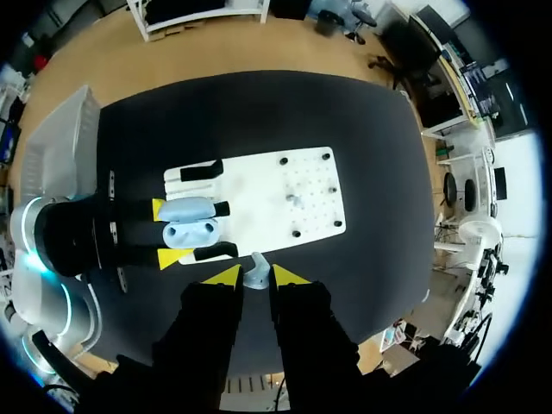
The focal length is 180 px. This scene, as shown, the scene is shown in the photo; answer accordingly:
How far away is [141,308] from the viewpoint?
25.0 centimetres

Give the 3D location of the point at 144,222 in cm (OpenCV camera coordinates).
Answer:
(-20.6, 3.7, 26.4)

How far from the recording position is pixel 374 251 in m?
0.329

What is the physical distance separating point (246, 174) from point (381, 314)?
1.561ft

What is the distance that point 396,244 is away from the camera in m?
0.340

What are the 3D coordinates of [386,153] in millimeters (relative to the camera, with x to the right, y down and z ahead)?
(283, -110, 344)

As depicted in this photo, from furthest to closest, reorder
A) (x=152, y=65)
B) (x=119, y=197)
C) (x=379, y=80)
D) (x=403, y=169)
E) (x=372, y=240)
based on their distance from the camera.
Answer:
1. (x=379, y=80)
2. (x=152, y=65)
3. (x=403, y=169)
4. (x=372, y=240)
5. (x=119, y=197)

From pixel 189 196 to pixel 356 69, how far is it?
182.4cm

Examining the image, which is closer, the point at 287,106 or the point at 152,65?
the point at 287,106

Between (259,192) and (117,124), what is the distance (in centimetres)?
32.7

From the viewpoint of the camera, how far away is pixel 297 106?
314 mm

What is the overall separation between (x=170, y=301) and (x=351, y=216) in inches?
14.69

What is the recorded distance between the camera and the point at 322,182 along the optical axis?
0.309 meters

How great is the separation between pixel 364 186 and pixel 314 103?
195 millimetres

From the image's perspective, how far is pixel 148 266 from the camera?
0.852 feet

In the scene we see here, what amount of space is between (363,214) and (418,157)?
0.286 metres

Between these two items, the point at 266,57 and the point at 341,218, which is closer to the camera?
the point at 341,218

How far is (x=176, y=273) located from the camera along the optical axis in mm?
268

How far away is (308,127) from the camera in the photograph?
31.5 cm

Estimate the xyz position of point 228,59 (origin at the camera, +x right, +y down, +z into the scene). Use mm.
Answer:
(-270, -1086, 1060)

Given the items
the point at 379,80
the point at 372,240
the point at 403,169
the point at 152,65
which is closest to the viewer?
the point at 372,240

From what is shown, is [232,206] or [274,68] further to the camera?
[274,68]

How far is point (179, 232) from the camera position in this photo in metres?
0.140
